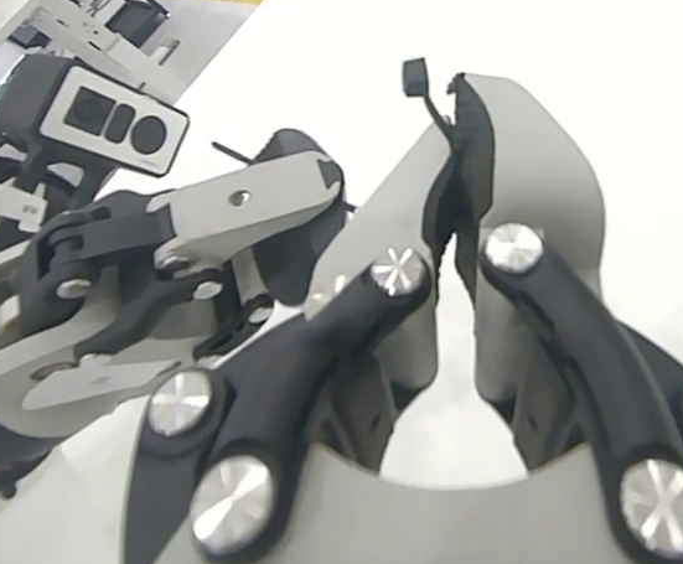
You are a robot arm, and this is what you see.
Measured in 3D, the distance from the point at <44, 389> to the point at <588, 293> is 7 inches.
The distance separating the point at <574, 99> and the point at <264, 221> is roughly 9 inches.
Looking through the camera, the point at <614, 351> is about 3 inches away.
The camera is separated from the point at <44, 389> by 8 inches.
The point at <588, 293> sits 3 inches from the camera.
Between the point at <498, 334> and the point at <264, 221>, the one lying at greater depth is the point at <264, 221>.
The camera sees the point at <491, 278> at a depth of 3 inches.
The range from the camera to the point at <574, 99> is 12 inches.
